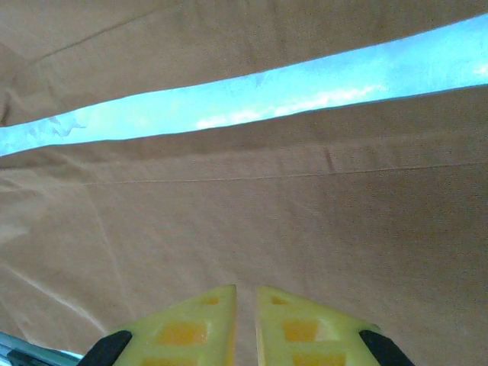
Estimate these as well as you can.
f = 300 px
how far left or right do the fingers have to go to be in line with the trouser cloth near x=252, y=221
(Unit: cm) -> About 0.4 centimeters to the right, I think.
Quick check: fingertips to the trouser cloth near x=252, y=221, along the approach axis, how far (cm)? -> Close to 8.6 centimeters.
